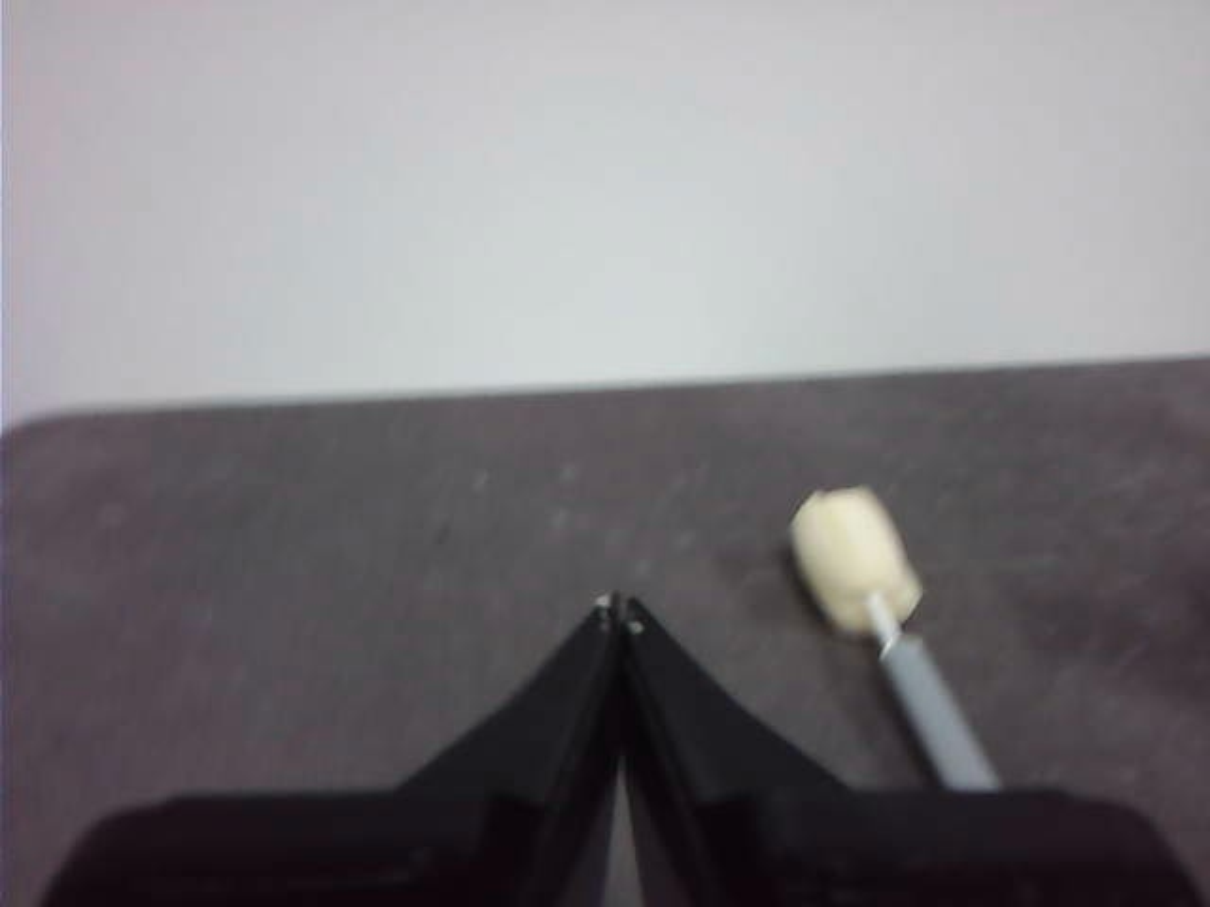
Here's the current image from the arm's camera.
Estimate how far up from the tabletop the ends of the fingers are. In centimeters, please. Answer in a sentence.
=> To bring its tips level with the tabletop, the hand must descend 19.4 centimetres.
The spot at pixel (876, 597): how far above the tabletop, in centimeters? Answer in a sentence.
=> Measured up from the tabletop, the spot at pixel (876, 597) is at 2.9 centimetres.
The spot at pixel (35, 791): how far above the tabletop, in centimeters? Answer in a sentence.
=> Measured up from the tabletop, the spot at pixel (35, 791) is at 0.0 centimetres.
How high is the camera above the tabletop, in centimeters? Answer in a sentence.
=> The camera is 27.0 centimetres above the tabletop.
